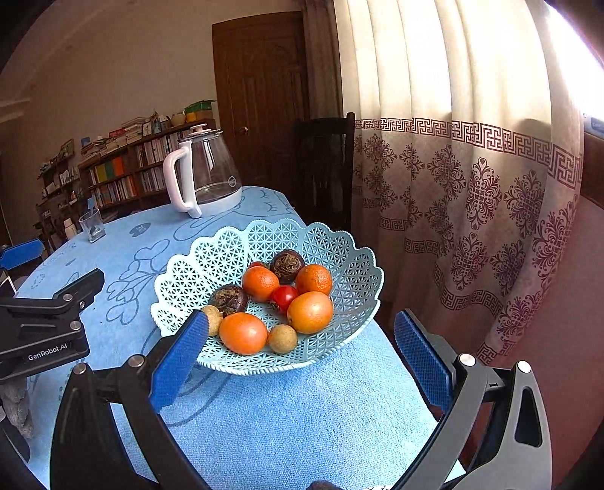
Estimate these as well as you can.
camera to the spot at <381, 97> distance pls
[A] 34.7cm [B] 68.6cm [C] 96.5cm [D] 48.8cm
B
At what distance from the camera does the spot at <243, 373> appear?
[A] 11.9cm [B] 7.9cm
A
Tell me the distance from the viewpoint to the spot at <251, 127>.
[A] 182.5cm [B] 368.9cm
A
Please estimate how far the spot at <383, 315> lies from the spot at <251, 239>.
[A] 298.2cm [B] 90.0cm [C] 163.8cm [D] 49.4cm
B
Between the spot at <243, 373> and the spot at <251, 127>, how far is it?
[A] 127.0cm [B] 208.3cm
B
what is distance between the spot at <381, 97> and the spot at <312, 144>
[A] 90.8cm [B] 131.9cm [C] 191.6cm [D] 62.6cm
D
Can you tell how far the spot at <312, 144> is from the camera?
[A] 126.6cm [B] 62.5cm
A
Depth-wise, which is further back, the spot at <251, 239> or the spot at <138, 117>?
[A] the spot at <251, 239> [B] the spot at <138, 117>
B
